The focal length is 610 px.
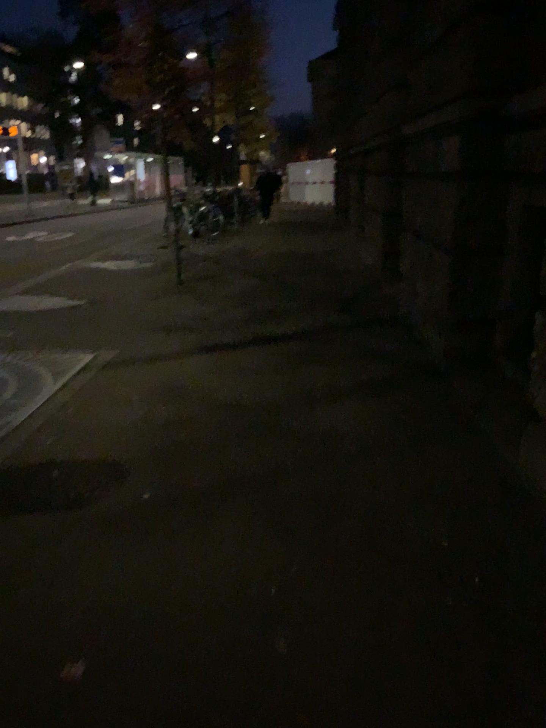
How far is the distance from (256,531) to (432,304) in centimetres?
269

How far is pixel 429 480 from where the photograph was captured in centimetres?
277

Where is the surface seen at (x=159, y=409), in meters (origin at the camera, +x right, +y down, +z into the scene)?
(-0.68, 0.32, 3.67)

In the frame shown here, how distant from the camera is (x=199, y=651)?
1.77m

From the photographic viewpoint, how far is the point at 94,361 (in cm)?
475

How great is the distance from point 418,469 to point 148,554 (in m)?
1.33

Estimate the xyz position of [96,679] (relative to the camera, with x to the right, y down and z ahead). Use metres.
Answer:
(-0.48, 0.88, 1.67)

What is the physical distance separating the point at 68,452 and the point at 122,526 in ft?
2.83

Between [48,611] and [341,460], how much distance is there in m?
1.51

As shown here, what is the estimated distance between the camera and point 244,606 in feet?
6.45

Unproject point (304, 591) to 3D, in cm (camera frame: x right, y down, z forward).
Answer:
(11, 78, 203)

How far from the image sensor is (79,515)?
251 centimetres

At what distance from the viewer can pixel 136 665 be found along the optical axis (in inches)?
67.4

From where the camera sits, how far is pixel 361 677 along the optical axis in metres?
1.68

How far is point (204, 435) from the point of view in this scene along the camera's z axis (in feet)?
10.8

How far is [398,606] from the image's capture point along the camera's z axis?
1.96 meters

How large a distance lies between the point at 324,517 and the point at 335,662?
783 mm
